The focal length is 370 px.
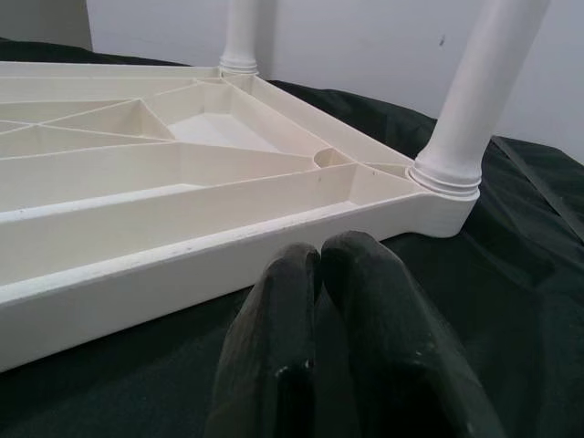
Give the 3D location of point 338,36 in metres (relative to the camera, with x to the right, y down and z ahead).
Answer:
(0.059, -0.229, 0.469)

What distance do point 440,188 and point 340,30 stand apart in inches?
12.41

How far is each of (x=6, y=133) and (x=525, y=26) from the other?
0.990 feet

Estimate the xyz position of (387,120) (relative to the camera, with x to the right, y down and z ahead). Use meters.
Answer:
(0.125, -0.123, 0.482)

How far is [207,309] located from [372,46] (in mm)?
416

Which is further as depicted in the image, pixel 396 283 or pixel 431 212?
pixel 431 212

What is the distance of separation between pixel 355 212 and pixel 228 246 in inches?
3.16

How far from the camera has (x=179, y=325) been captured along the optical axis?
0.537ft

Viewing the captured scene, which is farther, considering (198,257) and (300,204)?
(300,204)

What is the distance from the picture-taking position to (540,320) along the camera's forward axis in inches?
8.39

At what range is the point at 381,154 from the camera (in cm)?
28.1

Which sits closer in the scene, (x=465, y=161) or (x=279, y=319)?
(x=279, y=319)

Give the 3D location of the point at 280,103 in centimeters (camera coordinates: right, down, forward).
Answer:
(-1.2, -11.9, 39.5)

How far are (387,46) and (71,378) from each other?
47.1 cm

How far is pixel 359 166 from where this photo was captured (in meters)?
0.261

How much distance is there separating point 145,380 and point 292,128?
0.777 feet

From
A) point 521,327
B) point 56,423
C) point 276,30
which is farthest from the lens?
point 276,30

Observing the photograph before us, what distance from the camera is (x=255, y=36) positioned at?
1.517 ft

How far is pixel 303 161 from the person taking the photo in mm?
268

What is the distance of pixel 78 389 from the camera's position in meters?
0.132

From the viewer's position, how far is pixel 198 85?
39.7cm

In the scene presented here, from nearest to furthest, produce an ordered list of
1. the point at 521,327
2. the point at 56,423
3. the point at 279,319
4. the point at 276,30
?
1. the point at 279,319
2. the point at 56,423
3. the point at 521,327
4. the point at 276,30

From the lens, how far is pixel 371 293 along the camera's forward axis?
6.8 cm
